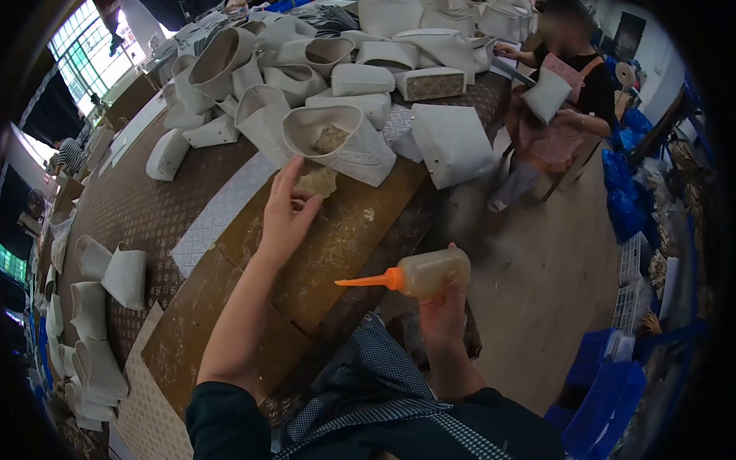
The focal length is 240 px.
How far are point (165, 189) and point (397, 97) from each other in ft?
2.51

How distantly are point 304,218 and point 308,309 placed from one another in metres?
0.16

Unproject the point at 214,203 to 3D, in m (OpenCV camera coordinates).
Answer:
(-0.375, -0.064, 0.493)

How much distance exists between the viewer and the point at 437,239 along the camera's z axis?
3.973 ft

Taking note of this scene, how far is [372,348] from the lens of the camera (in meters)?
0.55

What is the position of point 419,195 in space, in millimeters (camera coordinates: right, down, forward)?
(103, -68, 464)

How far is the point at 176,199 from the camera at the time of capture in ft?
1.68

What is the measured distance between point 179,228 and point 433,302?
615mm

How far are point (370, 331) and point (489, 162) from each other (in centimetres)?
50.5

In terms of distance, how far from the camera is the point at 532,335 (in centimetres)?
93.3

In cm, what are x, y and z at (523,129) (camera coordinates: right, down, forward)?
(70.0, -44.7, 82.6)

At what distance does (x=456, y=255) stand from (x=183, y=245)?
1.924 ft

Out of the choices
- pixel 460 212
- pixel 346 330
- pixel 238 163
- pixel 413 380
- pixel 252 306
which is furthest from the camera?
pixel 460 212

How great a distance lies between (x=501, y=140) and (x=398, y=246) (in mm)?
1361

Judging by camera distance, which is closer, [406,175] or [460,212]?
[406,175]

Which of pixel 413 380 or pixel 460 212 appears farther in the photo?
pixel 460 212

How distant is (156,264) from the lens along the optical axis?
0.43 m

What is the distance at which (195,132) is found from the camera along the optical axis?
518mm

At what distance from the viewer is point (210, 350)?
235 millimetres

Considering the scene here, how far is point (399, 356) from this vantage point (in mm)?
544

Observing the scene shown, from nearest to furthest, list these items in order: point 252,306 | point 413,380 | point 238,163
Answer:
point 252,306 → point 413,380 → point 238,163

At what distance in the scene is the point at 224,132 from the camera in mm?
532
